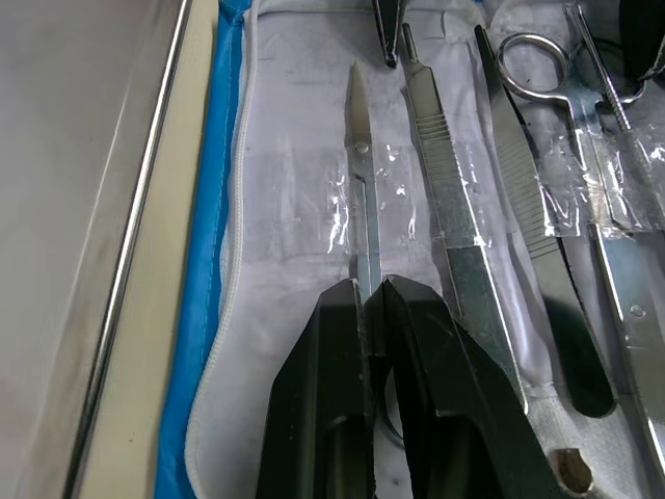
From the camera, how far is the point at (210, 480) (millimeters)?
Around 85 mm

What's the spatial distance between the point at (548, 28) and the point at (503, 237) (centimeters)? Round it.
Around 8 cm

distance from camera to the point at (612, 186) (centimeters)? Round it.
Around 11 cm

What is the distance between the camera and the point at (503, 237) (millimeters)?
Around 108 mm

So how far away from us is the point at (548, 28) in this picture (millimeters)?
Around 137 mm

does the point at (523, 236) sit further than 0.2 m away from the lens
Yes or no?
No

